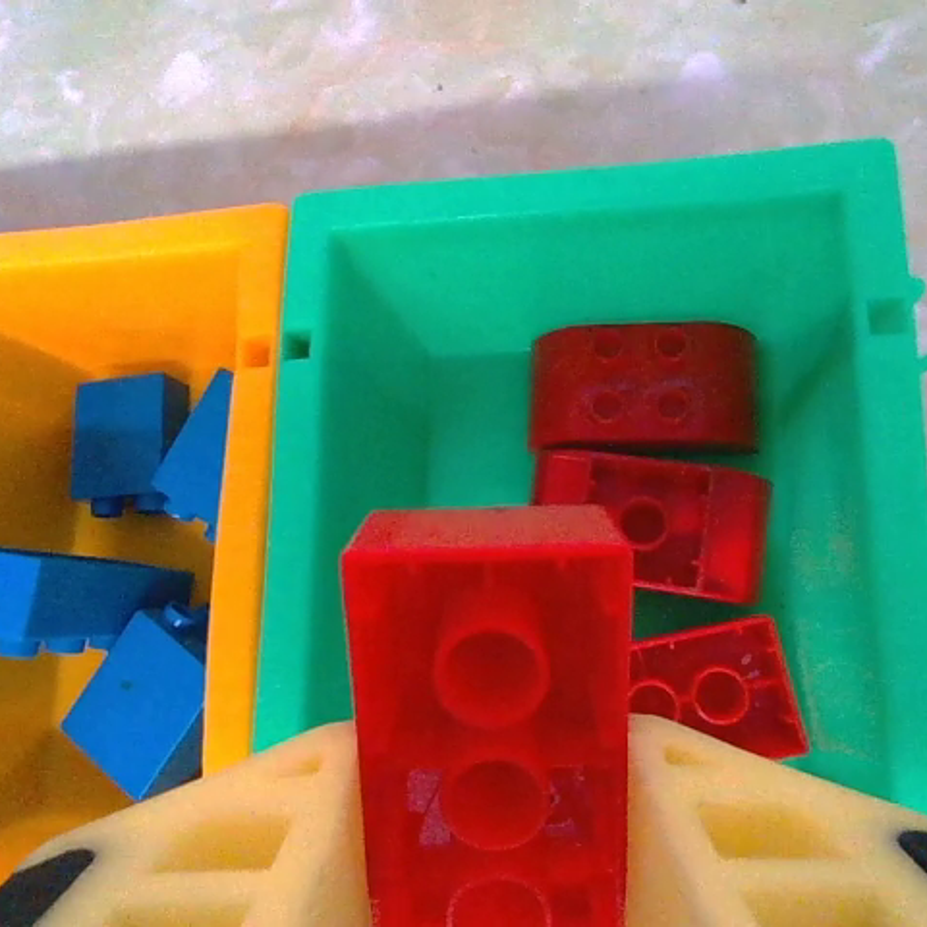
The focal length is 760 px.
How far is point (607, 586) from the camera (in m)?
0.074
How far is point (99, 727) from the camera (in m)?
0.197
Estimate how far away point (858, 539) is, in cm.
13.4
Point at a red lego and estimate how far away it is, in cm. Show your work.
Position in the image: (487, 613)
Edges: (356, 716), (626, 716)
Span in pixels = 626 - 356 = 270 px
Actual span ≈ 2.8 cm
Distance = focal length * actual span / span in pixels = 760 * 2.8 / 270 = 7.9 cm
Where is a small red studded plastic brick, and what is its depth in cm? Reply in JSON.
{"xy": [719, 680], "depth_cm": 17.6}
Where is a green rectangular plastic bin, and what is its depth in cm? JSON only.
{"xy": [423, 288], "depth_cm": 18.3}
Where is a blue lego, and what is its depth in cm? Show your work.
Position in the image: (128, 416)
Edges: (130, 377), (130, 501)
Span in pixels = 501 - 377 = 124 px
Actual span ≈ 3.9 cm
Distance = focal length * actual span / span in pixels = 760 * 3.9 / 124 = 23.9 cm
